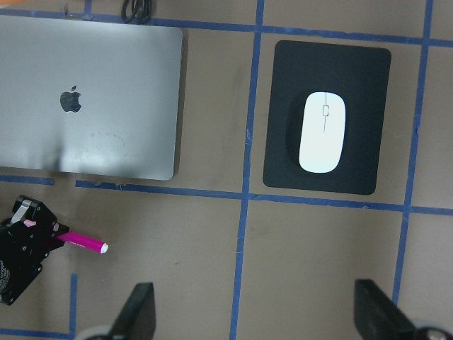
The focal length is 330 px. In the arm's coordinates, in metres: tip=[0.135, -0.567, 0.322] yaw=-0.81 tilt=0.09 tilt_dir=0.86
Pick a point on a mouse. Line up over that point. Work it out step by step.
Mouse: pixel (324, 110)
Going straight down, the gripper lands at: (239, 205)
Error right in the picture ≈ 0.118 m
Error up in the picture ≈ 0.132 m
Picture right, in the arm's axes = (cos(yaw), sin(yaw)) = (cos(-0.81), sin(-0.81)) = (0.689, -0.724)
Picture up, in the arm's axes = (-sin(yaw), cos(yaw)) = (0.724, 0.689)
Move = error right × picture right + error up × picture up = 0.118 × (0.689, -0.724) + 0.132 × (0.724, 0.689) = (0.177, 0.006) m
Goal = tip + move = (0.135, -0.567) + (0.177, 0.006) = (0.312, -0.561) m
Length of the move = √(0.177² + 0.006²) = 0.177 m
Already lined up (within 0.02 m)? 0.177 ≥ 0.02, so no
